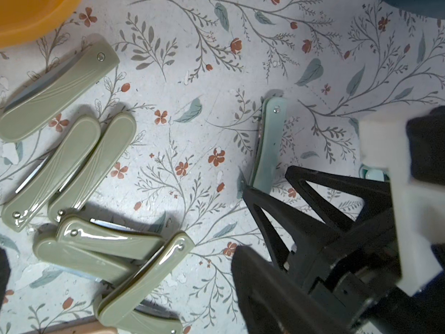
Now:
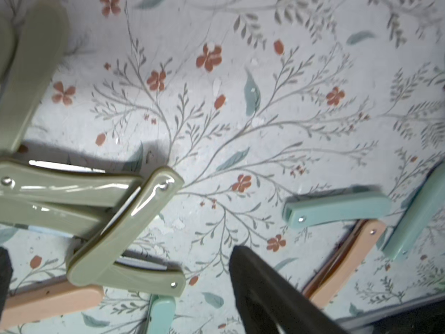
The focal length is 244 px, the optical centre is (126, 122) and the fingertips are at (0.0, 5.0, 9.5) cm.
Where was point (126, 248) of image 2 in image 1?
[145, 296]
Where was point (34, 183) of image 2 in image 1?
[92, 236]
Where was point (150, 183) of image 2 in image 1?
[172, 244]
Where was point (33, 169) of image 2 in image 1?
[93, 225]
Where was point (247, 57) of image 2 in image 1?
[240, 159]
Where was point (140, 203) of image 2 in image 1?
[163, 259]
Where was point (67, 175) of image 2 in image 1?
[115, 232]
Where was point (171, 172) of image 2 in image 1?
[186, 236]
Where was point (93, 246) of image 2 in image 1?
[123, 292]
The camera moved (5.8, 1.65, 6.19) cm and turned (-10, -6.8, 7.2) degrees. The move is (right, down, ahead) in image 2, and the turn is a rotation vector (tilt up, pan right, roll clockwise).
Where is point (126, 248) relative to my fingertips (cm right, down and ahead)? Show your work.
In image 1: (145, 296)
Lens distortion: small
Without the rotation = (145, 296) rotated by (10, 6.8, -7.2) degrees = (189, 236)
Parallax in x = 189 - 126 = 63 px
Pixels from centre = 189 - 126 = 63 px
Depth = (focal length * move right - pixels from centre * move ahead) / parallax = (244 * 5.8 - 63 * 6.19) / 63 = (1415.2 - 389.97) / 63 = 1025.23 / 63 = 16.3 cm
Right of the camera ~ 0.0 cm
Down from the camera ~ 7.9 cm
Offset = (right, down, depth) - fingertips = (0.0, 7.9, 16.3) - (0.0, 5.0, 9.5) = (0.0, 2.9, 6.8) cm
Between the fingers? no
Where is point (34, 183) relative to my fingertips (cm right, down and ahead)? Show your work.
In image 1: (92, 236)
Lens distortion: small
Without the rotation = (92, 236) rotated by (10, 6.8, -7.2) degrees = (133, 188)
Parallax in x = 133 - 34 = 99 px
Pixels from centre = 133 - 126 = 7 px
Depth = (focal length * move right - pixels from centre * move ahead) / parallax = (244 * 5.8 - 7 * 6.19) / 99 = (1415.2 - 43.33) / 99 = 1371.87 / 99 = 13.9 cm
Right of the camera ~ -5.2 cm
Down from the camera ~ 3.2 cm
Offset = (right, down, depth) - fingertips = (-5.2, 3.2, 13.9) - (0.0, 5.0, 9.5) = (-5.2, -1.8, 4.4) cm
Between the fingers? no
